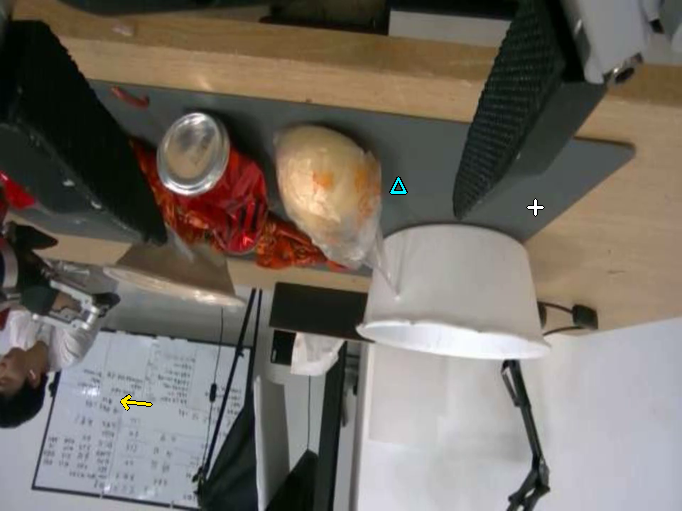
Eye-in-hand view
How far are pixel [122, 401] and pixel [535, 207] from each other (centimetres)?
approx. 290.2 cm
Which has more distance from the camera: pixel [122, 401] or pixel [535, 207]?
pixel [122, 401]
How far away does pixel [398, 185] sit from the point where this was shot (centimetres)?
approx. 31.6 cm
